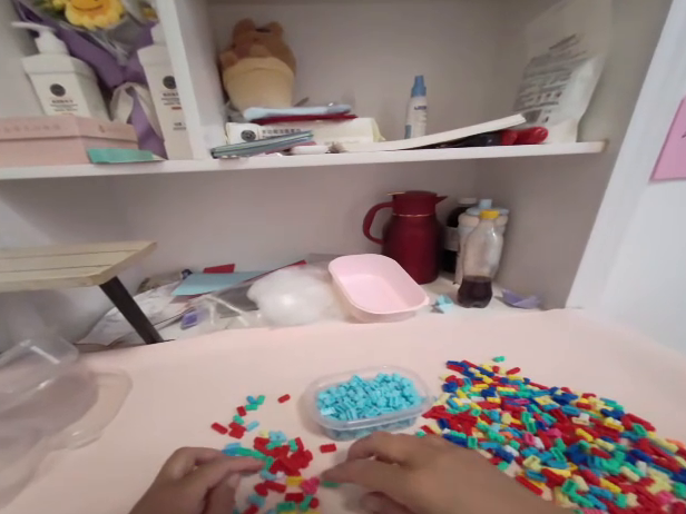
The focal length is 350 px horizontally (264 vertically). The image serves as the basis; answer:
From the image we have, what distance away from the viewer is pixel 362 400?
332 mm

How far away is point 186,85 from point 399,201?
0.485 metres

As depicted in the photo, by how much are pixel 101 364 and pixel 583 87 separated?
0.818 m

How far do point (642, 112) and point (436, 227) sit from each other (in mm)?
388

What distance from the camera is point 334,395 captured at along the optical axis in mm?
344

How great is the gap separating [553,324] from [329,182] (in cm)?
64.4

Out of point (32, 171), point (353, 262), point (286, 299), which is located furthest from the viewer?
point (353, 262)

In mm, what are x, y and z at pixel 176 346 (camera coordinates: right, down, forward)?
(-243, 175, 488)

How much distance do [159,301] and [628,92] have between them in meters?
0.876

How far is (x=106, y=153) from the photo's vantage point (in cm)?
44.3

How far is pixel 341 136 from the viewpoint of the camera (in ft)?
2.134

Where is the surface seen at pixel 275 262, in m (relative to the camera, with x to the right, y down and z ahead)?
(-0.179, 0.021, 0.919)

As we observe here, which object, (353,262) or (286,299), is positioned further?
(353,262)

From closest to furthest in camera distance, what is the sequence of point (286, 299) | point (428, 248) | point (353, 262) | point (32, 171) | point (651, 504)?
point (651, 504) < point (32, 171) < point (286, 299) < point (353, 262) < point (428, 248)

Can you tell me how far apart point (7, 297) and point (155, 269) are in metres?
0.370

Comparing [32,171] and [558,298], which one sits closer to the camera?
[32,171]

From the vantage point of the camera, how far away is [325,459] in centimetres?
30.4

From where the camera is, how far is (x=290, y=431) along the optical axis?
13.21 inches

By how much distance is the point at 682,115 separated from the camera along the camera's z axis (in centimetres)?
50.9

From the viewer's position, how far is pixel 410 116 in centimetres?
68.6

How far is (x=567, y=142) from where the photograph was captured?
1.786 ft

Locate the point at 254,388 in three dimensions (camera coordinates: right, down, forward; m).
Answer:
(-0.108, 0.215, 0.408)

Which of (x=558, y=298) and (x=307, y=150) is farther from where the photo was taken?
(x=558, y=298)
